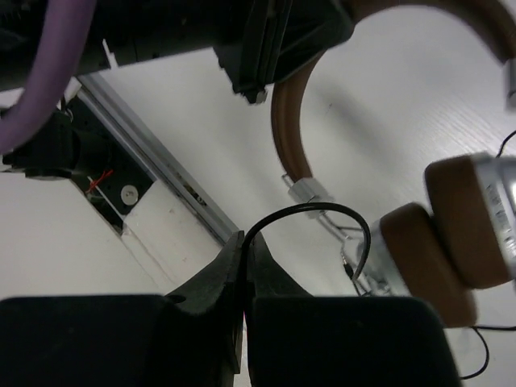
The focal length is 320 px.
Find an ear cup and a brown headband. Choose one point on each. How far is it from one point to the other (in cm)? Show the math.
Ear cup: at (430, 278), depth ≈ 16.9 cm
Brown headband: at (486, 16), depth ≈ 15.5 cm
Offset across the image ≈ 13.4 cm
Depth offset = 16.9 - 15.5 = 1.4 cm
Straight-line distance = √(offset across the image² + depth offset²) = √(13.4² + 1.4²) = 13.5 cm
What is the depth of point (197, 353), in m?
0.050
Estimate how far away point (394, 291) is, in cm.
18.2
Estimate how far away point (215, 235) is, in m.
0.425
